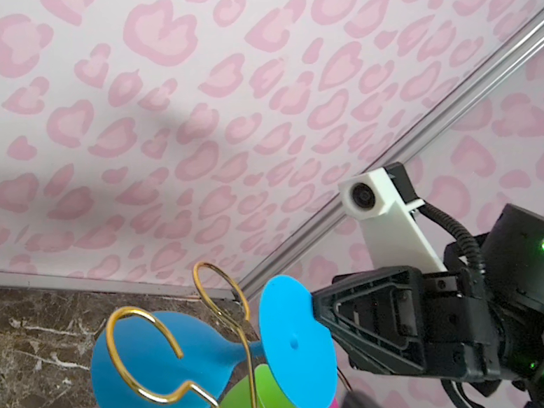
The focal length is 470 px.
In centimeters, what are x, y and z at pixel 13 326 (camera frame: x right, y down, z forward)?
(-31.4, 14.8, 53.6)

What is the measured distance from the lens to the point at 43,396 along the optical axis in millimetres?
517

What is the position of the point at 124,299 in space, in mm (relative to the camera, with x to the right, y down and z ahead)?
(-235, 148, 748)

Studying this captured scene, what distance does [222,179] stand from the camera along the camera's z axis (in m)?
0.75

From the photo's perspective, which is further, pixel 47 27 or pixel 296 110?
pixel 296 110

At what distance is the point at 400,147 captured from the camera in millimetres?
986

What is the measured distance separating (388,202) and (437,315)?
78mm

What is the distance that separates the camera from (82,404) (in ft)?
1.82

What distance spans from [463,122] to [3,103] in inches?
31.48

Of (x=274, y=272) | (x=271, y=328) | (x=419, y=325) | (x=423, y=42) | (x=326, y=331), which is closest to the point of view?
(x=271, y=328)

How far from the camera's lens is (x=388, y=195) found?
0.41 meters

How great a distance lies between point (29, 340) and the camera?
54.4 cm

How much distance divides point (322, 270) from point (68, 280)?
1.787 ft

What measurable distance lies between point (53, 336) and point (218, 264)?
422 mm

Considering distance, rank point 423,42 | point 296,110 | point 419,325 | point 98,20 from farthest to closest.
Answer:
point 423,42
point 296,110
point 98,20
point 419,325

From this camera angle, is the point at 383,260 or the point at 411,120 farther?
the point at 411,120

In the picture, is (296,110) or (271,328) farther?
(296,110)

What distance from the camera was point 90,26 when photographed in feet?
1.37

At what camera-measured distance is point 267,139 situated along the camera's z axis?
0.75 metres

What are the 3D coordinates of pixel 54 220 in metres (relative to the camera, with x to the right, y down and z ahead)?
(-0.284, 0.025, 0.584)

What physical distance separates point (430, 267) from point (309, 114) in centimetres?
39.3

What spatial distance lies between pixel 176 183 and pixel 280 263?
1.399 ft

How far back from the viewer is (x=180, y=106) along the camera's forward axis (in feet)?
1.91
